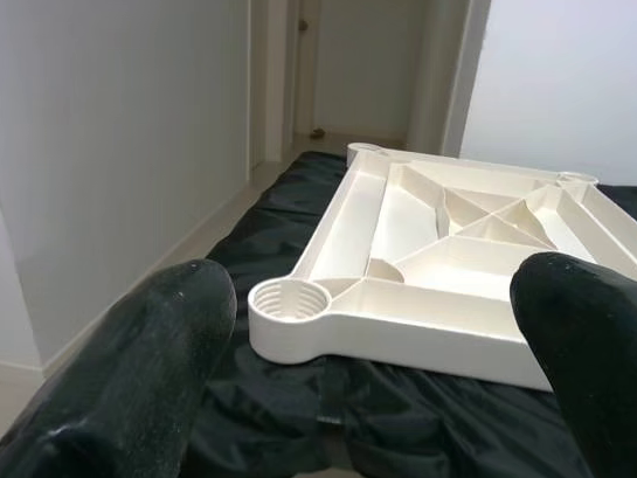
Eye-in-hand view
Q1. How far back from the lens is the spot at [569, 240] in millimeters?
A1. 520

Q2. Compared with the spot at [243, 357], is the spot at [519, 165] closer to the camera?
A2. No

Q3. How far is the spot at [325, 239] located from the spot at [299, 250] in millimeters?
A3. 26

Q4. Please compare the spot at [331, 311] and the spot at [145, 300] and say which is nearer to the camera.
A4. spot at [145, 300]

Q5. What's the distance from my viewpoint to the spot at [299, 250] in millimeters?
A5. 425

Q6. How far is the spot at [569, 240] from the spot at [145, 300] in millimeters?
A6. 542

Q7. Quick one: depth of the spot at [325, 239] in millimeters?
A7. 430

